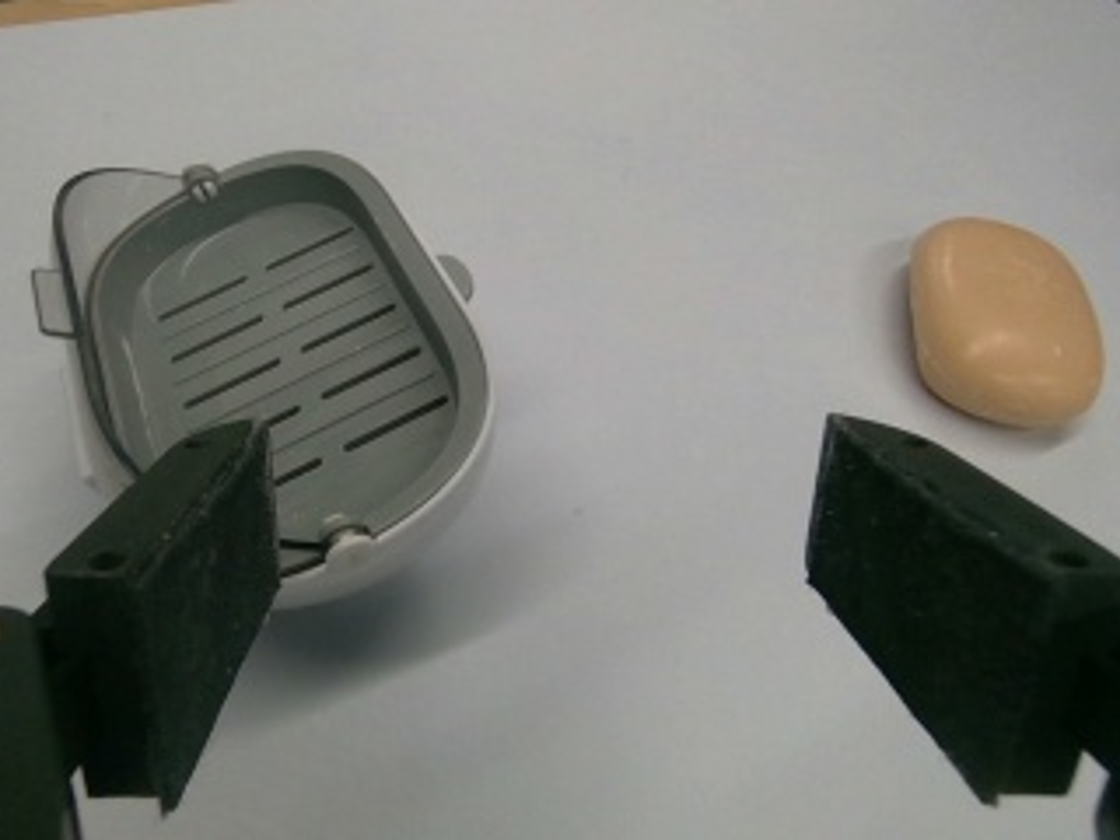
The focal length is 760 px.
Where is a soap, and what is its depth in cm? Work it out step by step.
Pixel: (1006, 320)
Edges: (911, 325), (1100, 325)
Apparent size = 1100 - 911 = 189 px
Actual size ≈ 5.8 cm
Depth = focal length * actual size / apparent size = 760 * 5.8 / 189 = 23.3 cm
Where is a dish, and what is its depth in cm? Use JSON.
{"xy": [285, 369], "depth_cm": 18.4}
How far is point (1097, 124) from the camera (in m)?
0.372
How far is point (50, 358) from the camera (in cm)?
22.4
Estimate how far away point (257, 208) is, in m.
0.214
